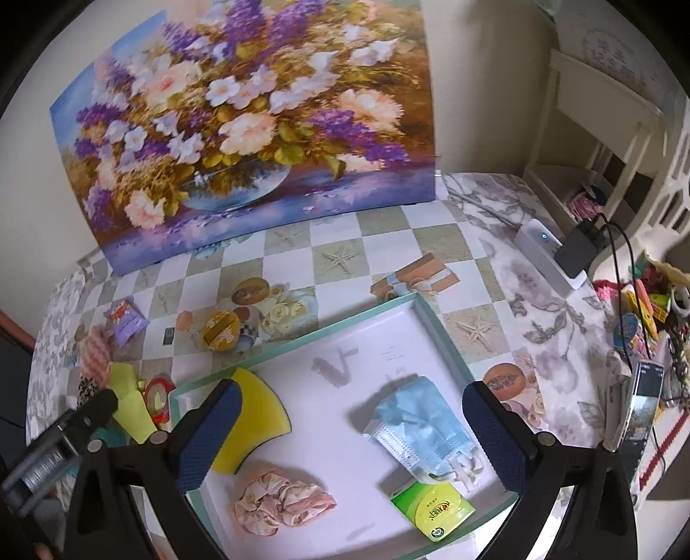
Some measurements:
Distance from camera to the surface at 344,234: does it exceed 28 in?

no

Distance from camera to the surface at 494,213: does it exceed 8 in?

yes

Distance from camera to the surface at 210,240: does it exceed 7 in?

yes

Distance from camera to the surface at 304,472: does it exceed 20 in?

no

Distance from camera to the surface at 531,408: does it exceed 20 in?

no

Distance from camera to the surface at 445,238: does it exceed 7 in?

yes

